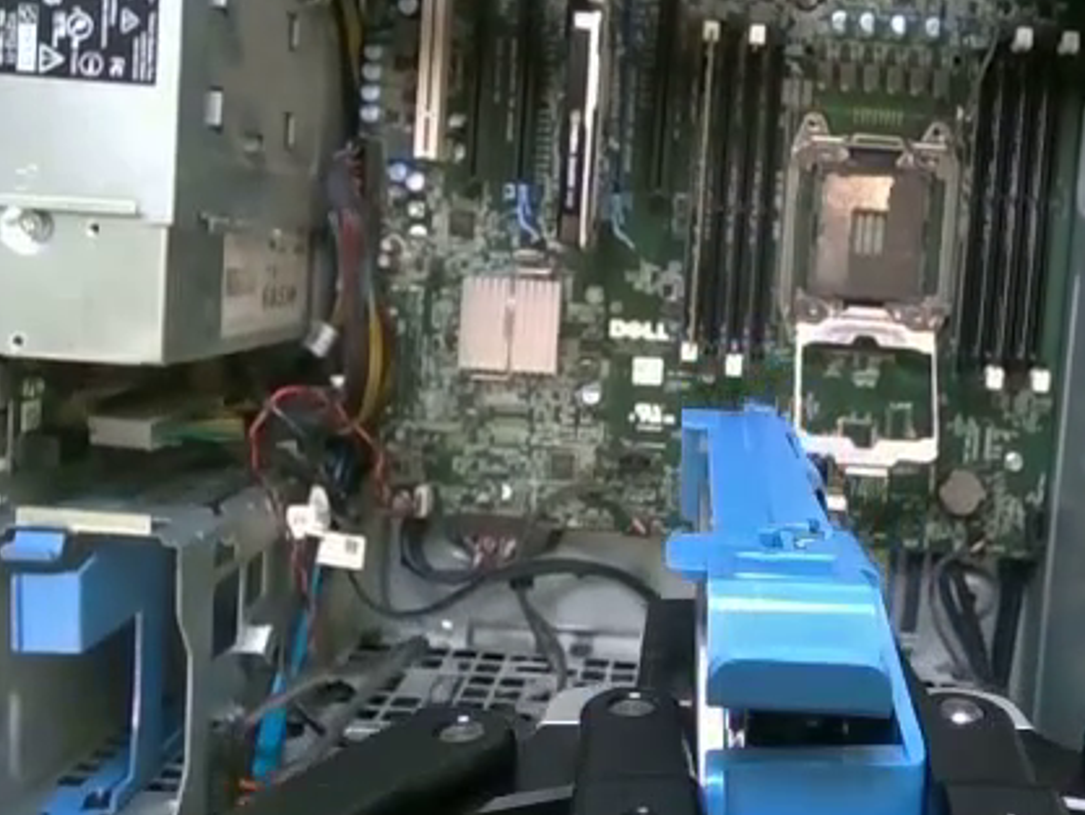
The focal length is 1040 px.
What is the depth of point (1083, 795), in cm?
11.1
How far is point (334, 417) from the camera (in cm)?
41.9
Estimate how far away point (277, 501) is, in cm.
41.5
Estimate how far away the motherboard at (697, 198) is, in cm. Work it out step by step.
Real size: about 30.8 cm
Endpoints: (385, 188), (1069, 212)
Size in pixels = sqrt((1069 - 385)^2 + (212 - 188)^2) = 684 px
Depth = focal length * real size / size in pixels = 1040 * 30.8 / 684 = 46.8 cm
